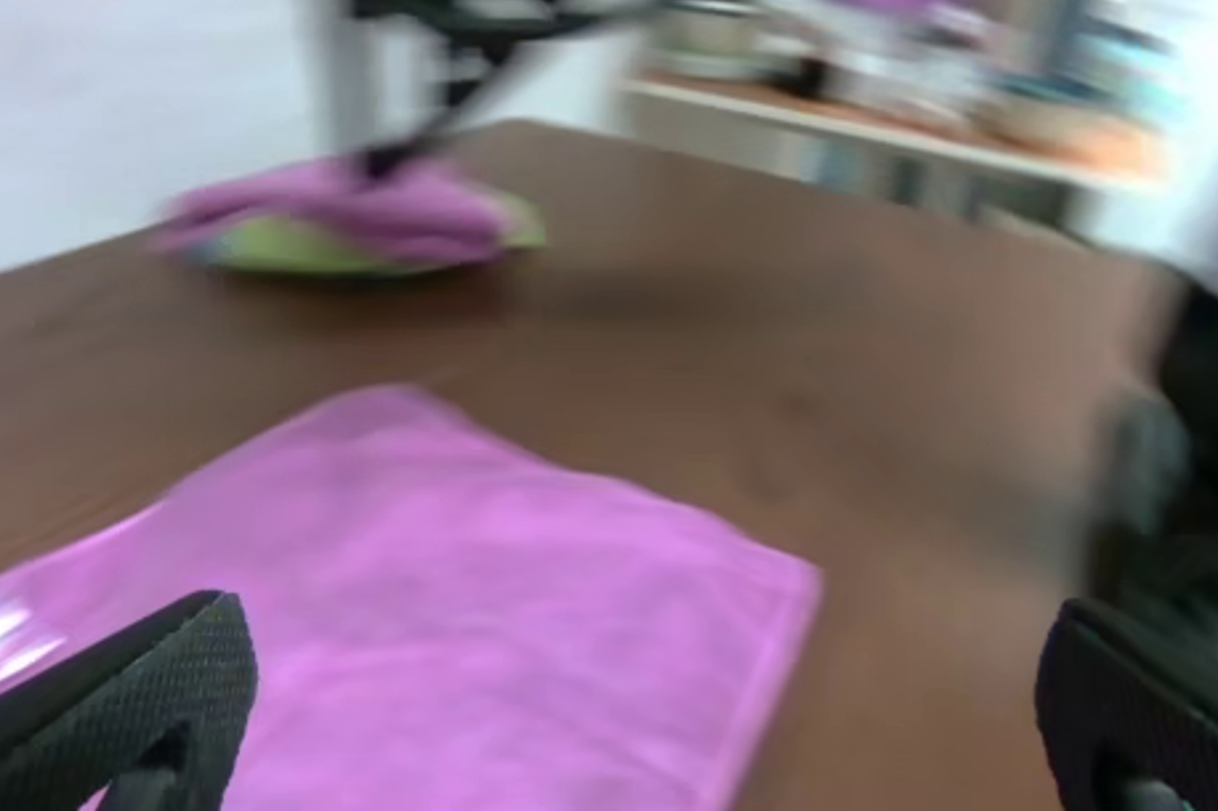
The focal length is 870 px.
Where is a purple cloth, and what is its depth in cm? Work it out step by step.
Position in the image: (421, 216)
Endpoints: (184, 195), (505, 215)
Apparent size = √((505 − 184)² + (215 − 195)²) = 322 px
Physical size ≈ 25.9 cm
Distance = focal length × physical size ÷ apparent size = 870 × 25.9 ÷ 322 = 70.0 cm
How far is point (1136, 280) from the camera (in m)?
0.828
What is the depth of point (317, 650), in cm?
34.6
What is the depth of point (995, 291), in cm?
77.1
